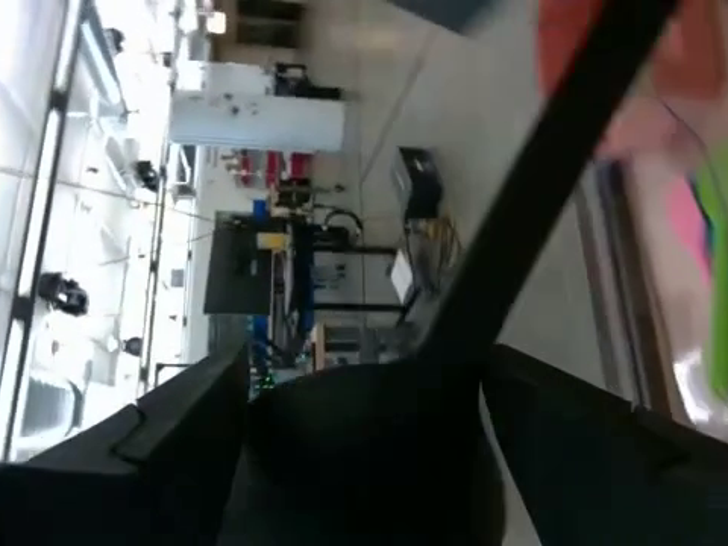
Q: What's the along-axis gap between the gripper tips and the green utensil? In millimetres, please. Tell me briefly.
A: Around 293 mm to go.
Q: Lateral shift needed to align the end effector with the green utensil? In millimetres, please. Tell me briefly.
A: About 307 mm right.
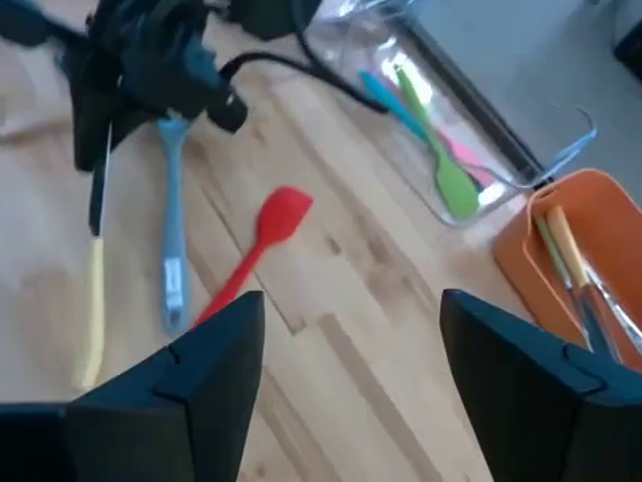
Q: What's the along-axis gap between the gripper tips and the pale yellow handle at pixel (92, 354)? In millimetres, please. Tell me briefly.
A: Around 182 mm to go.
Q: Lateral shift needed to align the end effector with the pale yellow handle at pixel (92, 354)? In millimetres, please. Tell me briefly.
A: About 185 mm left.
